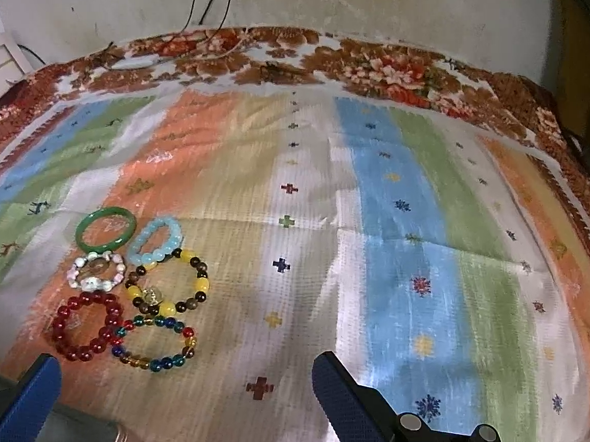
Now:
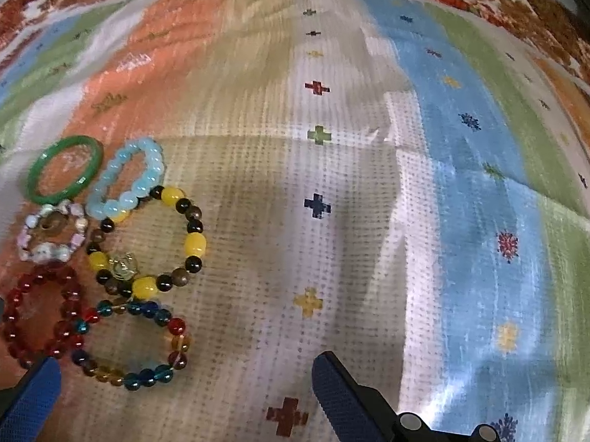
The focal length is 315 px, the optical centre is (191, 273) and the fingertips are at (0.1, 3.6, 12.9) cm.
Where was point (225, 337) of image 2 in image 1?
[219, 340]
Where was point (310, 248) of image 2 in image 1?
[275, 289]
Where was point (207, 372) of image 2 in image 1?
[207, 360]
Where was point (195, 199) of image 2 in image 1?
[203, 258]
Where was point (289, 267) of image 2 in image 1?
[261, 300]
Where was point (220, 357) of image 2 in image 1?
[215, 351]
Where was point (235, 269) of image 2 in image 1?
[227, 301]
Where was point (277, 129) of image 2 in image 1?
[259, 217]
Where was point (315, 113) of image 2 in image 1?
[285, 206]
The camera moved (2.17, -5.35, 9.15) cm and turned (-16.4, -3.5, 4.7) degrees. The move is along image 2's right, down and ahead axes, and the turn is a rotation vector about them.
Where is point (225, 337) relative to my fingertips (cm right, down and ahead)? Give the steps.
In image 1: (219, 340)
Lens distortion: small
With the camera's turn undone = (219, 340) rotated by (16.4, 3.5, -4.7) degrees = (240, 246)
Disparity in y = 246 - 337 = -91 px
Pixels from centre = 246 - 273 = -27 px
Depth = (focal length * move down - pixels from centre * move ahead) / disparity = (315 * (-5.35) - (-27) * 9.15) / (-91) = (-1685.25 - (-247.05)) / (-91) = -1438.2 / (-91) = 15.8 cm
Right of the camera = (x - centre x) * depth / focal length = (225 - 191) * 15.8 / 315 = 1.7 cm
Down from the camera = (y - centre y) * depth / focal length = (337 - 273) * 15.8 / 315 = 3.2 cm
From the fingertips = (right, down, depth) - fingertips = (1.7, 3.2, 15.8) - (0.1, 3.6, 12.9) = (1.6, -0.4, 2.9) cm
If I closed now, would that point be between the fingertips? no
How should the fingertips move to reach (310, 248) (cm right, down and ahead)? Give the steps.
In image 1: (275, 289)
Lens distortion: small
With the camera's turn undone = (275, 289) rotated by (16.4, 3.5, -4.7) degrees = (296, 189)
Disparity in y = 189 - 248 = -59 px
Pixels from centre = 189 - 273 = -84 px
Depth = (focal length * move down - pixels from centre * move ahead) / disparity = (315 * (-5.35) - (-84) * 9.15) / (-59) = (-1685.25 - (-768.6)) / (-59) = -916.65 / (-59) = 15.5 cm
Right of the camera: about 6.2 cm
Down from the camera: about -1.3 cm
From the fingertips = (right, down, depth) - fingertips = (6.2, -1.3, 15.5) - (0.1, 3.6, 12.9) = (6.1, -4.9, 2.6) cm
If I closed now, would that point be between the fingertips? no
